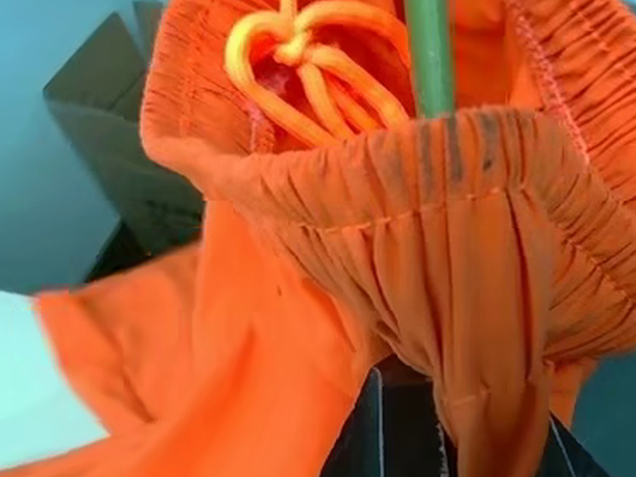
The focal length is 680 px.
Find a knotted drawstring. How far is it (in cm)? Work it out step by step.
Position in the image: (350, 102)
Opposite edges: (229, 32), (397, 97)
Apparent span = √((397 - 229)² + (97 - 32)²) = 180 px
True span ≈ 2.9 cm
Depth = focal length × true span / apparent span = 680 × 2.9 / 180 = 11.0 cm
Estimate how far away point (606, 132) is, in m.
0.11
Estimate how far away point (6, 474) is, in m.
0.31
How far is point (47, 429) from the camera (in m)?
0.33
